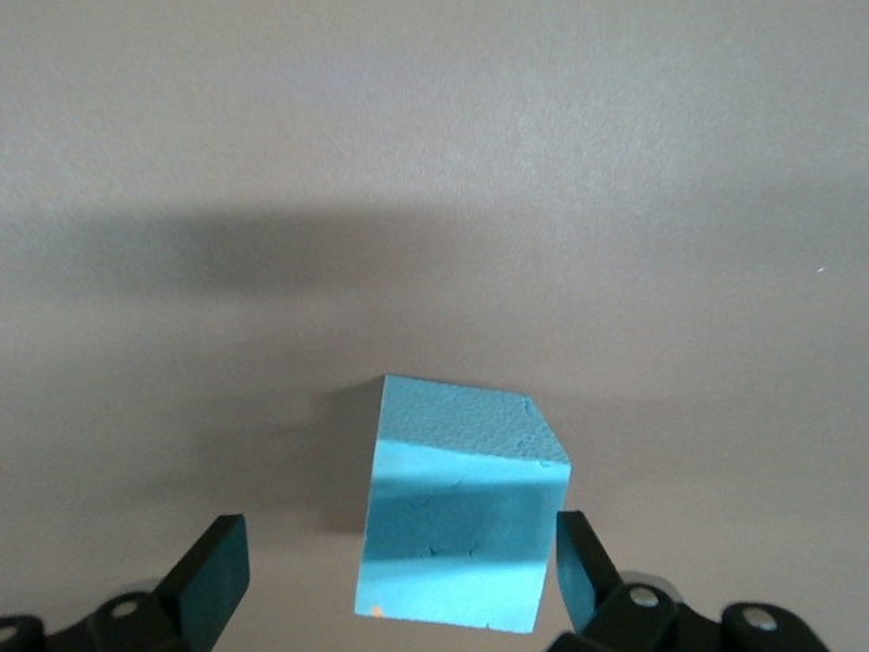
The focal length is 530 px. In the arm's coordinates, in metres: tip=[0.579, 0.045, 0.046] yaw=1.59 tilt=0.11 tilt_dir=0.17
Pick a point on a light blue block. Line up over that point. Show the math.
Light blue block: at (463, 523)
Where the gripper would land: (403, 519)
Error right in the image ~ 0.018 m
Error up in the image ~ 0.003 m
Image right, in the arm's axes = (cos(yaw), sin(yaw)) = (cos(1.59), sin(1.59)) = (-0.019, 1.000)
Image up, in the arm's axes = (-sin(yaw), cos(yaw)) = (-1.000, -0.019)
Move = error right * image right + error up * image up = 0.018 * (-0.019, 1.000) + 0.003 * (-1.000, -0.019) = (-0.003, 0.018) m
Target = tip + move = (0.579, 0.045) + (-0.003, 0.018) = (0.576, 0.063) m
Length of the move = sqrt((-0.003)**2 + 0.018**2) = 0.018 m
Lined up before moving (within 0.02 m)? 0.018 < 0.02, so yes
